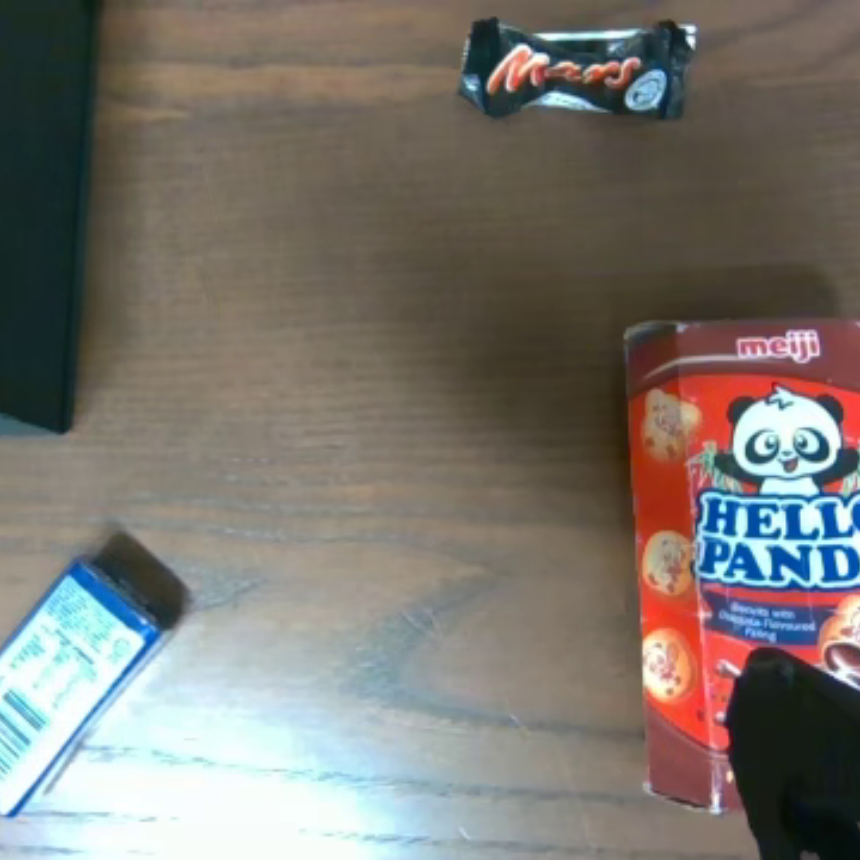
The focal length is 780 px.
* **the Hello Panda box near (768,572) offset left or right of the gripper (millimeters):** right by 119
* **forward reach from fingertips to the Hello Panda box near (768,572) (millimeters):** 113
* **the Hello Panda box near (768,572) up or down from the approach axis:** down
